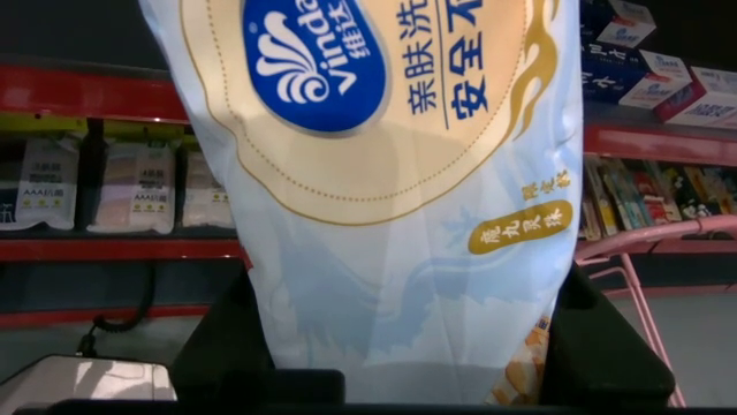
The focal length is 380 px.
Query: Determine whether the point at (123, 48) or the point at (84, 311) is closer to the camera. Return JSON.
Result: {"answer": "point at (123, 48)"}
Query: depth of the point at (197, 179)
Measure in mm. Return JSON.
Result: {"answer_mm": 721}
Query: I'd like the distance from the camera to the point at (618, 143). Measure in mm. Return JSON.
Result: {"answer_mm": 474}
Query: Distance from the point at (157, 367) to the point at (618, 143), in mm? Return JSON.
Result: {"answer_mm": 1031}
